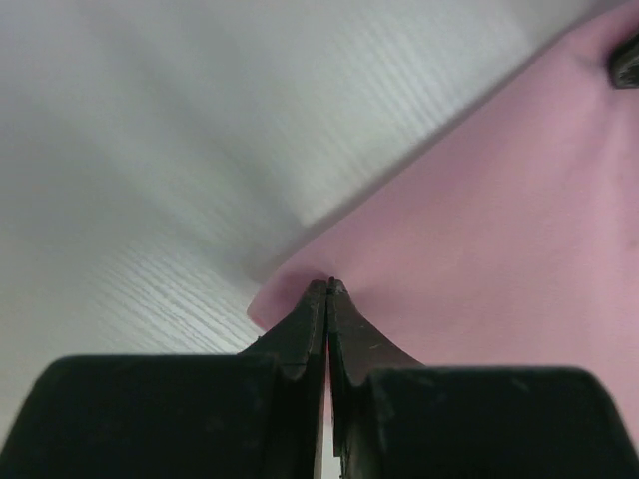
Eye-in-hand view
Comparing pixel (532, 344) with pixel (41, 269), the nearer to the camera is pixel (41, 269).
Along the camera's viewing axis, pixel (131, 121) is 13.0 cm out.
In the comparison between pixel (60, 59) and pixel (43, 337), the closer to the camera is pixel (60, 59).
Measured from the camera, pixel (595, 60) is 15.1 cm away.
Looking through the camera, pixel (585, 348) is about 18.7 cm away.
